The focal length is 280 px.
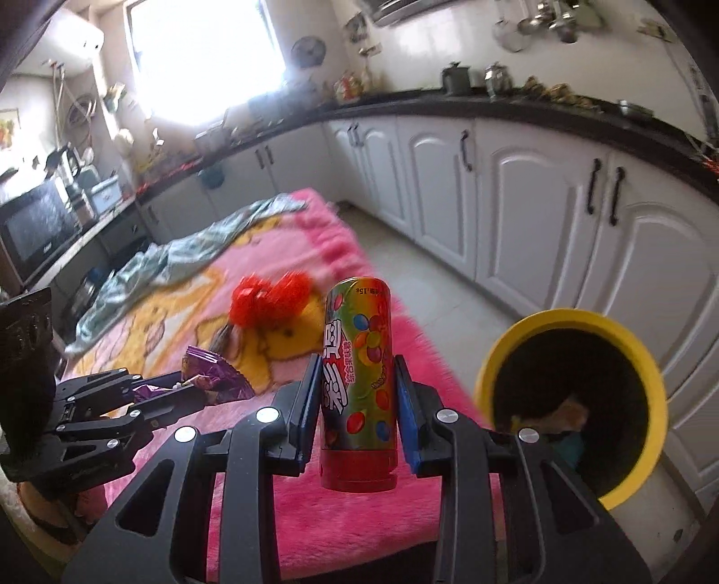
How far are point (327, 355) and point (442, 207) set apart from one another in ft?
3.143

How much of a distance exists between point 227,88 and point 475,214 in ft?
6.504

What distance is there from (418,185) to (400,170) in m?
0.125

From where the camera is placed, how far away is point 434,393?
94 millimetres

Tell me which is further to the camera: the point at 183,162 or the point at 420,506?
the point at 183,162

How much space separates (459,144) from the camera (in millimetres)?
692

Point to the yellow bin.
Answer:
(638, 351)

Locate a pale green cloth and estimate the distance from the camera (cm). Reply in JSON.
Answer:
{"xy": [180, 261], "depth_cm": 52.3}

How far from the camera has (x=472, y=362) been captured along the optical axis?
85.0cm

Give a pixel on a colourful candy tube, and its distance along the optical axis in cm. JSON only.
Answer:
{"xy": [357, 382], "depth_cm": 10.0}

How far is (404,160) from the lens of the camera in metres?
1.003

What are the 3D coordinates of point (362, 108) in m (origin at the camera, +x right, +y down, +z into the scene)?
(0.024, -0.826, 1.021)

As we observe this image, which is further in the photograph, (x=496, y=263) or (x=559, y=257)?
(x=496, y=263)

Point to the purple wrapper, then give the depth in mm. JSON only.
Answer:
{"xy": [216, 373], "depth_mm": 154}

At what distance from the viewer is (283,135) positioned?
1455 millimetres

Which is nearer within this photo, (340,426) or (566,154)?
(340,426)

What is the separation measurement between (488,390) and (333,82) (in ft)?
7.715

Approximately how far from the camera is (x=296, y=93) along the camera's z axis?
1683 mm

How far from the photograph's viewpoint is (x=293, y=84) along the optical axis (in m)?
1.643

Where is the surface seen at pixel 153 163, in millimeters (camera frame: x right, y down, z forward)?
(-1482, -958, 1426)

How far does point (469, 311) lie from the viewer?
3.287 feet
